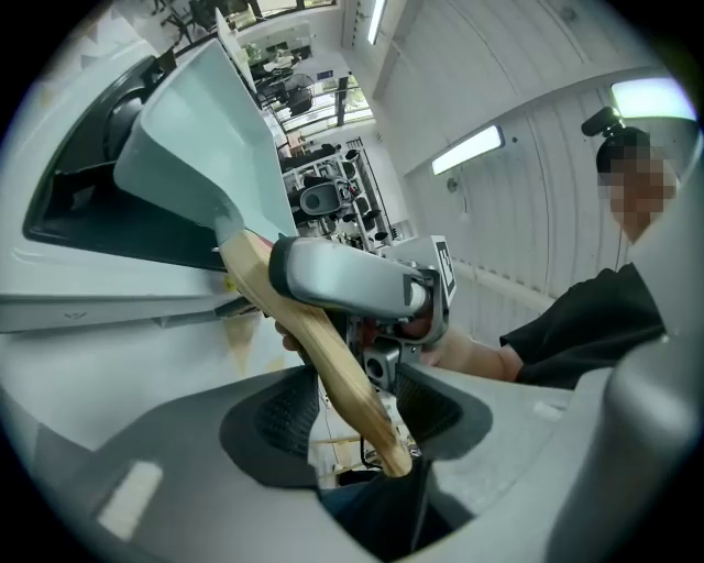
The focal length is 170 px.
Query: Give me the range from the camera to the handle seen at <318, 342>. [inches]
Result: 3.4 in
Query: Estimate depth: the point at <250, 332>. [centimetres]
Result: 24.7 cm
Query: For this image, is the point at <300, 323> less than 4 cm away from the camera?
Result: nope
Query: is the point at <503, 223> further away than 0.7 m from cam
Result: yep
